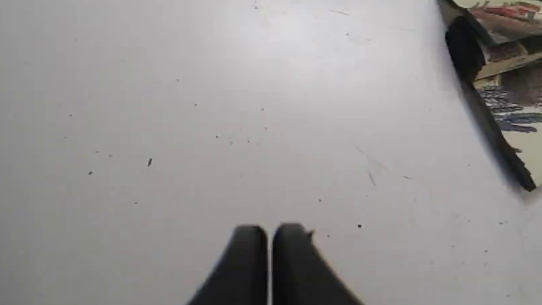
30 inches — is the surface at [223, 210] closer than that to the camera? Yes
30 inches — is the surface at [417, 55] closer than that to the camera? Yes
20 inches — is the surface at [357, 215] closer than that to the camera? Yes
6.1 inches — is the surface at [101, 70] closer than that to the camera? No
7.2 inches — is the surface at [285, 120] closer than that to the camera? No
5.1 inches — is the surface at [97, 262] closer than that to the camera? No
